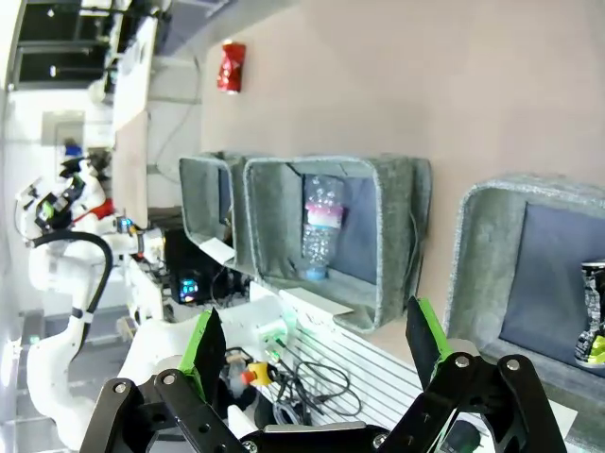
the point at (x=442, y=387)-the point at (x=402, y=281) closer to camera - the point at (x=442, y=387)
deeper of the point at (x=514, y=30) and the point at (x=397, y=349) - the point at (x=397, y=349)
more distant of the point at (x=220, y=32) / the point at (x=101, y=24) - the point at (x=101, y=24)
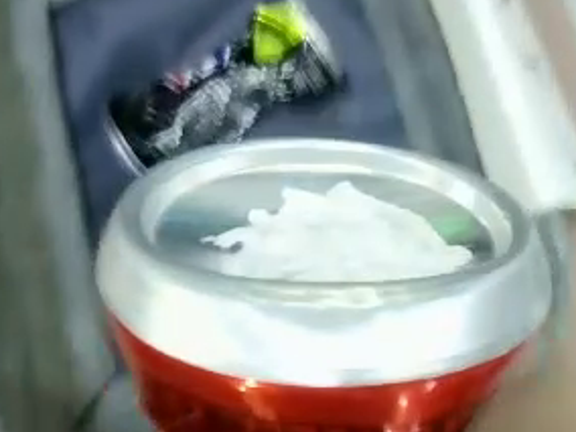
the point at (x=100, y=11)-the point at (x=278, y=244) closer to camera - the point at (x=278, y=244)
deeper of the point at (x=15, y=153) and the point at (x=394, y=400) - the point at (x=15, y=153)
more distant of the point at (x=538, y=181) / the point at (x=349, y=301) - the point at (x=538, y=181)
